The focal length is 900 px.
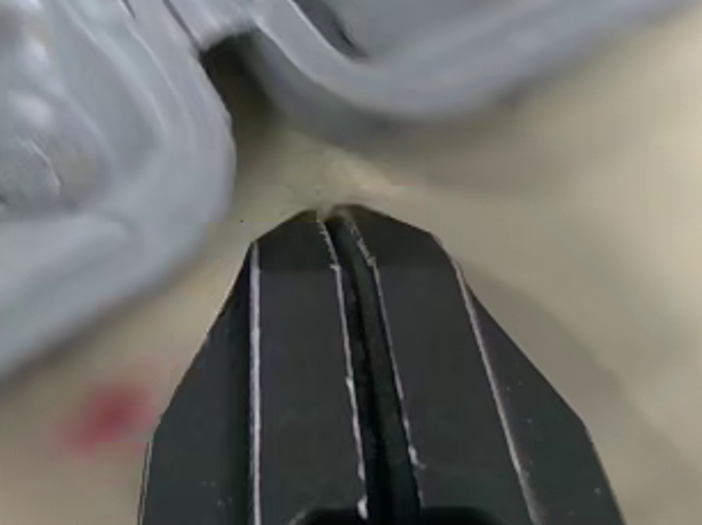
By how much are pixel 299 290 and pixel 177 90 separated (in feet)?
0.075

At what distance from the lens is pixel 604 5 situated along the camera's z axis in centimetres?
10.3

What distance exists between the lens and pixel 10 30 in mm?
96

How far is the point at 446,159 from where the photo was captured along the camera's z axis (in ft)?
0.383

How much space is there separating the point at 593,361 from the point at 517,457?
52 millimetres

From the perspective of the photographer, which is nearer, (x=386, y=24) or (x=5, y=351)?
(x=5, y=351)

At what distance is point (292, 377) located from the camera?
0.228 feet

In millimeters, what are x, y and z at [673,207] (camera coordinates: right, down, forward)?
(42, -8, 124)

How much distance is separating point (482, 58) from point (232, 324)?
0.134 ft

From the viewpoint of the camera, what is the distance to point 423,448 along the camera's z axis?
63mm

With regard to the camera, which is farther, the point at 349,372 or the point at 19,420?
the point at 19,420

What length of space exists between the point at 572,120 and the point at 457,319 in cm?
5.8

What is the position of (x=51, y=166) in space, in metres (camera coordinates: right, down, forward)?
(-0.035, -0.011, 0.099)

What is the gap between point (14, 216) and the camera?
0.313ft

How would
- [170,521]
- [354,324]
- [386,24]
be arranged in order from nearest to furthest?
[170,521] → [354,324] → [386,24]

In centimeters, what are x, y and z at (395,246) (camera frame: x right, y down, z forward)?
(0.4, -0.2, 9.1)

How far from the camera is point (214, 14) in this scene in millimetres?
89

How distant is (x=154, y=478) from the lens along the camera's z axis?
63 mm

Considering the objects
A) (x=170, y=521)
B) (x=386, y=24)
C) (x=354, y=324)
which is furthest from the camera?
(x=386, y=24)

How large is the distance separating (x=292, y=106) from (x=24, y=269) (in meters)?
0.036

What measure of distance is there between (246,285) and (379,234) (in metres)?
0.016

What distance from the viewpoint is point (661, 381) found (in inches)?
4.51
